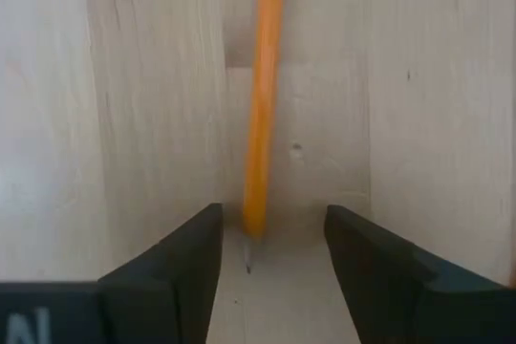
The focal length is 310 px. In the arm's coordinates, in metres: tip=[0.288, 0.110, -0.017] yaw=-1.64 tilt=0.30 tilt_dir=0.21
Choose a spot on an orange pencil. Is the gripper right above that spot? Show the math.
Orange pencil: at (264, 115)
Going straight down, the gripper lands at: (278, 224)
Error right in the image ≈ -0.006 m
Error up in the image ≈ 0.037 m
Image right, in the arm's axes = (cos(yaw), sin(yaw)) = (cos(-1.64), sin(-1.64)) = (-0.069, -0.998)
Image up, in the arm's axes = (-sin(yaw), cos(yaw)) = (0.998, -0.069)
Move = error right × image right + error up × image up = -0.006 × (-0.069, -0.998) + 0.037 × (0.998, -0.069) = (0.037, 0.003) m
New position = tip + move = (0.288, 0.110) + (0.037, 0.003) = (0.325, 0.113) m
Length of the move = √(0.037² + 0.003²) = 0.037 m
Lined up (within 0.02 m)? 0.037 ≥ 0.02, so no
